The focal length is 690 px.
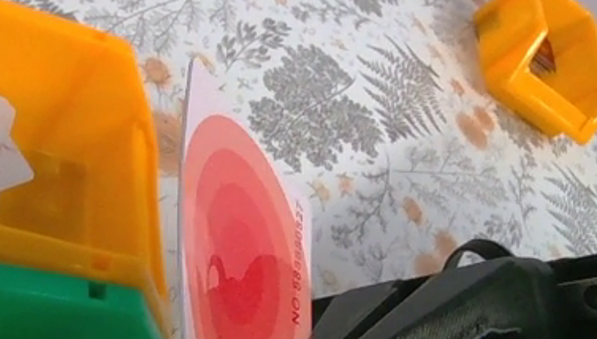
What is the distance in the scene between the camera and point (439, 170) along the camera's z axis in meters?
0.59

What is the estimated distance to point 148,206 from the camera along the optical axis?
0.30m

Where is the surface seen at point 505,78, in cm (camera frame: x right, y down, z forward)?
(20.0, -8.9, 71.9)

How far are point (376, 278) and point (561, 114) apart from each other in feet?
1.22

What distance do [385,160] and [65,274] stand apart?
0.36 m

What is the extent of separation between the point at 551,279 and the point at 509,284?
1.7cm

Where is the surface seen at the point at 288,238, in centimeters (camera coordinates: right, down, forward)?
(-0.2, 1.4, 14.3)

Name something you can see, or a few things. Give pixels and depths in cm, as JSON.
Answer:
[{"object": "orange tray", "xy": [68, 92], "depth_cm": 30.3}, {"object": "red-ringed credit card", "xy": [239, 257], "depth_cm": 13.2}]

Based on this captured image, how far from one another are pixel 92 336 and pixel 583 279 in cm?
15.6

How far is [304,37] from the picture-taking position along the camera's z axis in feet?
1.87

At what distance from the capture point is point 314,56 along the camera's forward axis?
560 mm

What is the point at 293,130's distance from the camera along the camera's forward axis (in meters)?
0.49

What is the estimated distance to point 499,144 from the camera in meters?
0.69

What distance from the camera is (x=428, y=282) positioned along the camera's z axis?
0.519 ft

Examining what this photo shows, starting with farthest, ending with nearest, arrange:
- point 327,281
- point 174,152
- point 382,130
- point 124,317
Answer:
1. point 382,130
2. point 327,281
3. point 174,152
4. point 124,317

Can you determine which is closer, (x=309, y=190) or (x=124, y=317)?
(x=124, y=317)

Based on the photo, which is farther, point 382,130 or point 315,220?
point 382,130

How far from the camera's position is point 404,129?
590 mm
